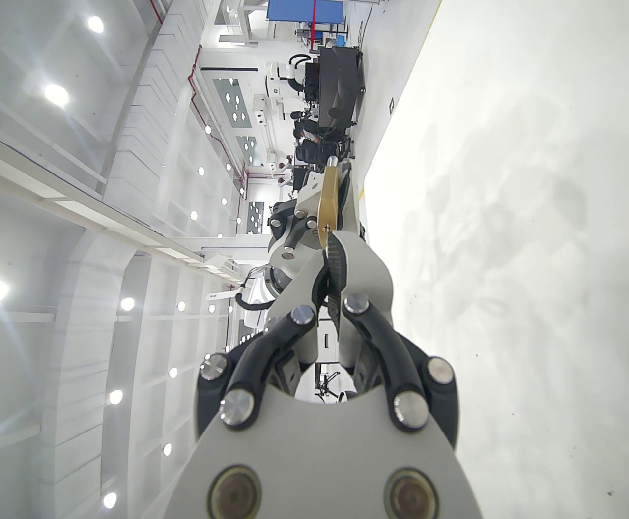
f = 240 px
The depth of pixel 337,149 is 4.5 meters.
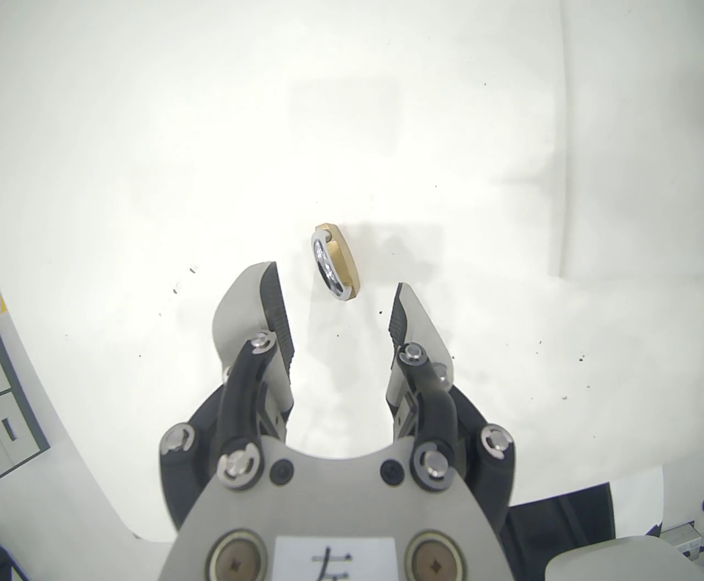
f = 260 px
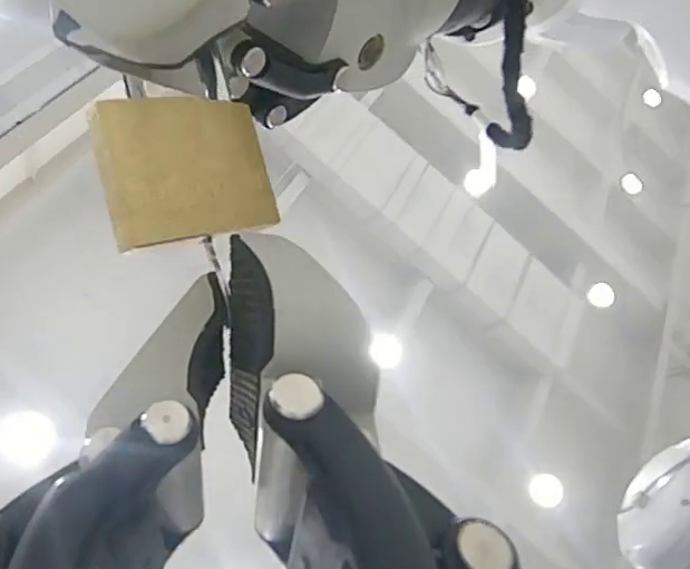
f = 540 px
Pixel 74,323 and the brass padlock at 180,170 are 2.9 meters apart.
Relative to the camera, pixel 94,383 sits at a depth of 2.6 meters.
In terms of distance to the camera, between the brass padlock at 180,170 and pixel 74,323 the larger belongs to pixel 74,323.
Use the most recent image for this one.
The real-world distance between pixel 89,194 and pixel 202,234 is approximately 3.2 meters.
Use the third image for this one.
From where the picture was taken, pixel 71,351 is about 2.6 meters away.
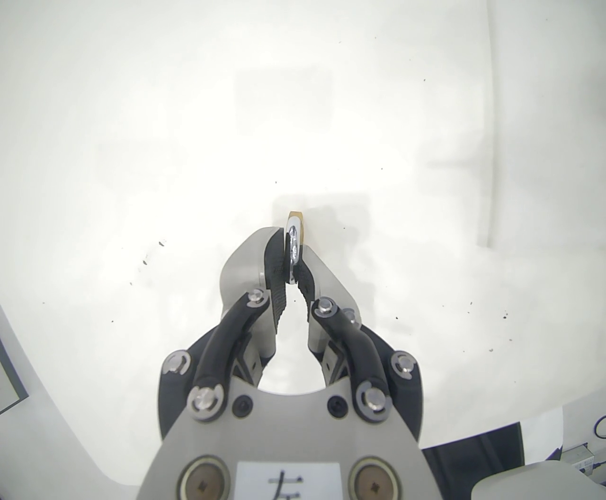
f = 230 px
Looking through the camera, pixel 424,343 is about 0.2 meters away.
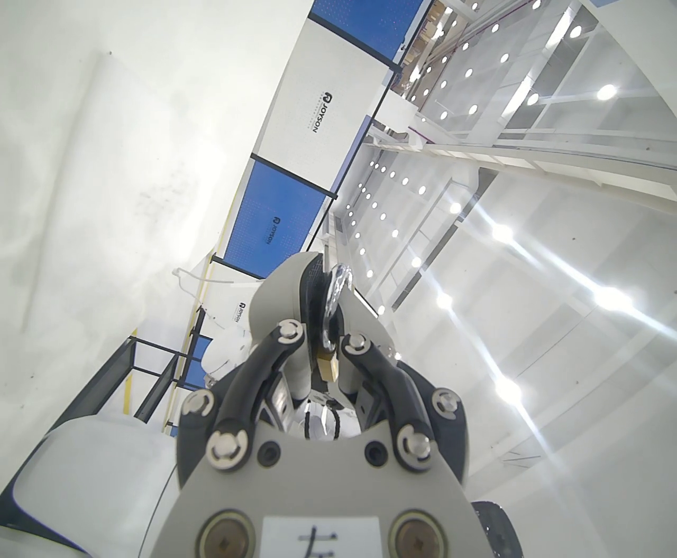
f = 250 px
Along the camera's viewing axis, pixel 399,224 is 9.9 meters out.
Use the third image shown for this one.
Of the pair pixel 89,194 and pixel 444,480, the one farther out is pixel 444,480.
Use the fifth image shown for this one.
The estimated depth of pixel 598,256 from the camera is 4.4 meters.
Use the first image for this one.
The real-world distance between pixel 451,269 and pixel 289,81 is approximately 4.1 meters.
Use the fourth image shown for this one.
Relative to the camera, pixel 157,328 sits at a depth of 0.2 meters.
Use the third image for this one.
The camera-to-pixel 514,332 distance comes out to 4.1 meters.
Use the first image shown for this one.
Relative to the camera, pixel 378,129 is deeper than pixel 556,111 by 2.6 meters.
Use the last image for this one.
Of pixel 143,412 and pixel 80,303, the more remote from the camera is pixel 143,412.
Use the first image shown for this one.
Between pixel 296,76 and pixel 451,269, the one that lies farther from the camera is pixel 296,76.
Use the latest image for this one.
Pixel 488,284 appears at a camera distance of 6.3 meters.
